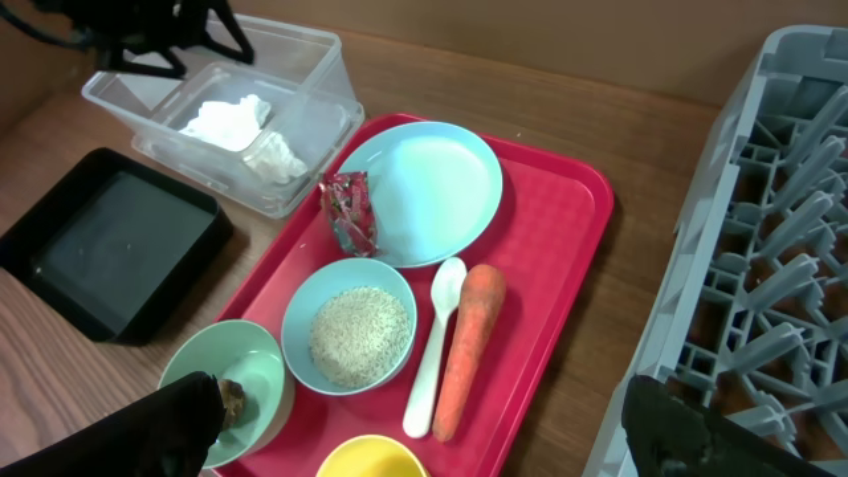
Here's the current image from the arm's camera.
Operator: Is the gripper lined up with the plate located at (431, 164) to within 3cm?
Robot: No
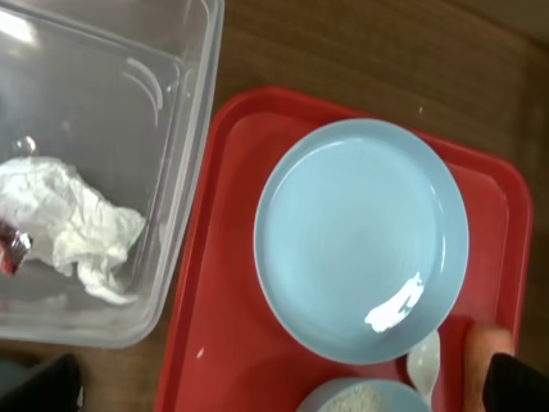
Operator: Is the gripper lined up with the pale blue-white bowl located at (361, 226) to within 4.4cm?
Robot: No
